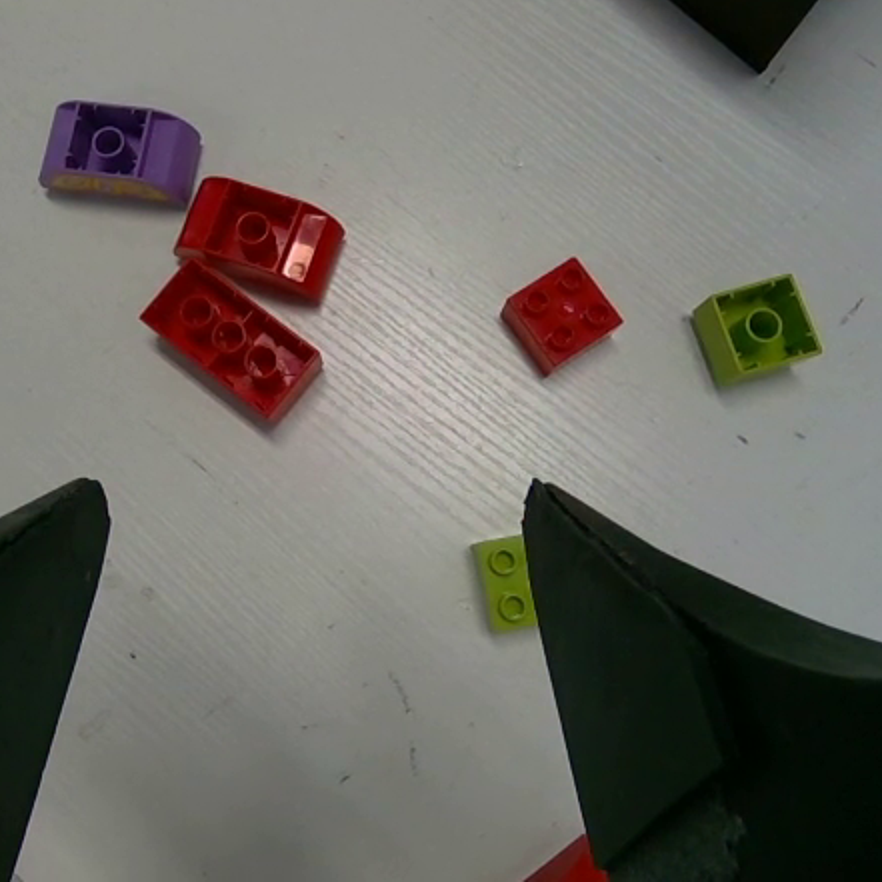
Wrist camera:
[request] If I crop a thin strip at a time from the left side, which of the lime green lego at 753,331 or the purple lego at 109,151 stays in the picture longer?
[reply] the lime green lego
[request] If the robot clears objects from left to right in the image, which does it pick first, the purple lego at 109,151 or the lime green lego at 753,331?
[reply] the purple lego
